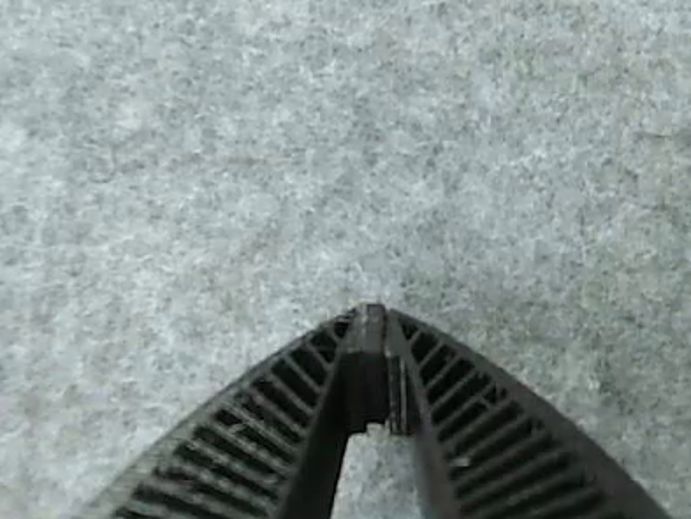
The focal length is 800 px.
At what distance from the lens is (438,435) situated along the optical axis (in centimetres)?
9.7

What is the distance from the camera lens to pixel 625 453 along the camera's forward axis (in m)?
0.13

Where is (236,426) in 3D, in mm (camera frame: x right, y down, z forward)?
(-13, 20, 102)

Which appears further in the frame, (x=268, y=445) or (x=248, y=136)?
(x=248, y=136)

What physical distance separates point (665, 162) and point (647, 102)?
1.1 centimetres

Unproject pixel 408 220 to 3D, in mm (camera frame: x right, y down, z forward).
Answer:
(11, -7, 137)

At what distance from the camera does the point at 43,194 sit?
14.7 centimetres

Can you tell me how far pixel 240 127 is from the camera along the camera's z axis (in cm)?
14.2

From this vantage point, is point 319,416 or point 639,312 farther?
point 639,312

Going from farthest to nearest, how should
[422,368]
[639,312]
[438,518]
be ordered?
1. [639,312]
2. [422,368]
3. [438,518]

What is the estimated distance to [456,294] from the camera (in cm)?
13.6

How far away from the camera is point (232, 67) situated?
14.3 centimetres

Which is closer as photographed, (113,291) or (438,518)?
(438,518)

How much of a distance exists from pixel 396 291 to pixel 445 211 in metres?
0.02

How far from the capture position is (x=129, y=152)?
0.14m

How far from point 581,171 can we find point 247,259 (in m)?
0.06

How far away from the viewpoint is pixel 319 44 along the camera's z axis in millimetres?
141

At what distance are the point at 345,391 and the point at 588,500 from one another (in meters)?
0.04

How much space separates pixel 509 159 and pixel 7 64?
0.302 feet

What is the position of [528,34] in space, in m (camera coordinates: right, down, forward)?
(0.032, -0.039, 0.136)

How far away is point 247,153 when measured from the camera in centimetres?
14.2

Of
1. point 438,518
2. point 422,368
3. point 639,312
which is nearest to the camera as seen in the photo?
point 438,518
